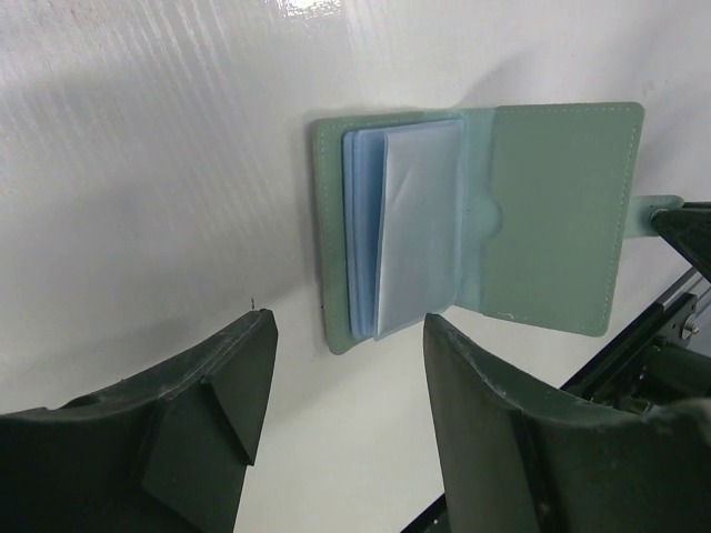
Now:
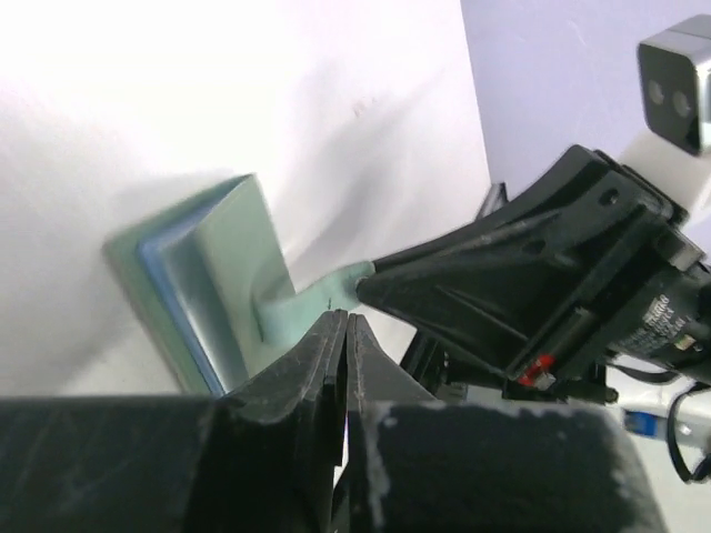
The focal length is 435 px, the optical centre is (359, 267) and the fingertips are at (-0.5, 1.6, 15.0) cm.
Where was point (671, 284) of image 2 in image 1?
out of view
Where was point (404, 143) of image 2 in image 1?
[691, 136]
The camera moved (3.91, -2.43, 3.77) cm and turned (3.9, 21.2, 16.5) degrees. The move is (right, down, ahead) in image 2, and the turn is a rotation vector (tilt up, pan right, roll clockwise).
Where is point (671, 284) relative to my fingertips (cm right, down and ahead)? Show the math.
In image 1: out of view, so can't triangulate
Depth ~ 16.6 cm
Right of the camera ~ 12.1 cm
Down from the camera ~ 0.7 cm
Offset = (right, down, depth) - fingertips = (12.1, 0.7, 16.6) - (-0.5, 1.6, 15.0) = (12.6, -0.9, 1.6) cm
Would the fingertips close on that exact spot? no
